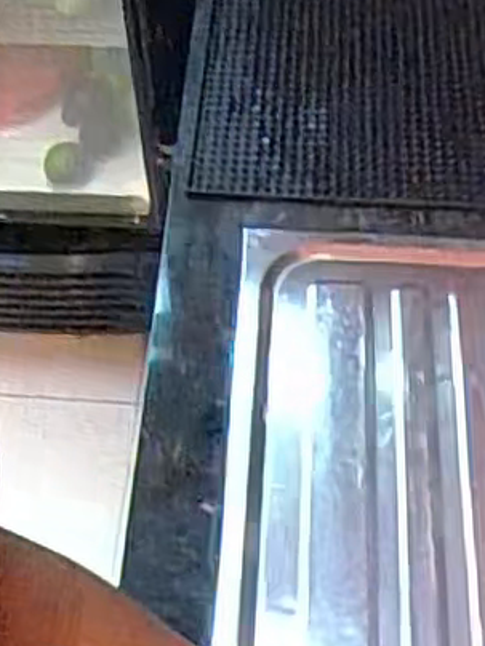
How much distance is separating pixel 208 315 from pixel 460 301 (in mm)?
176

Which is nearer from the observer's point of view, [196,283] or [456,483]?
[456,483]

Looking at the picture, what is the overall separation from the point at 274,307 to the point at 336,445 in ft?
0.37

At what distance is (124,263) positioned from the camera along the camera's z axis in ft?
4.83

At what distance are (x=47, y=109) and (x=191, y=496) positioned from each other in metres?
0.98

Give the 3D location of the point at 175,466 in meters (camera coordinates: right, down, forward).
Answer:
(-0.044, 0.092, 0.671)

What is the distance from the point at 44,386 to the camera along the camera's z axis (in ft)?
5.57

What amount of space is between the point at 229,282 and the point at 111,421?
92.8 centimetres

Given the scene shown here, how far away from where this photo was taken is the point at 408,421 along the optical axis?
67.5 cm

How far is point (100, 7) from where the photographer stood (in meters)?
1.21

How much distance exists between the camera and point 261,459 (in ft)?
2.33

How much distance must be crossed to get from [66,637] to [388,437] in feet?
0.95

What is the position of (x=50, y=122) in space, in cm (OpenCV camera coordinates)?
(-29.1, -30.4, 150.2)

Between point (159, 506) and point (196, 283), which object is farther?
point (196, 283)

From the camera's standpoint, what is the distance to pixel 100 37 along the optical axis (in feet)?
4.07

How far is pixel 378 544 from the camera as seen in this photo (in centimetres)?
65.5

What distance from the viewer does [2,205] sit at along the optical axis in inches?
58.78

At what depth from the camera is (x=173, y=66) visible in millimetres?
1227

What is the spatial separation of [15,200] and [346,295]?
2.911 ft

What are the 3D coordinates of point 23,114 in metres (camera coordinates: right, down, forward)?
(-0.333, -0.317, 1.504)
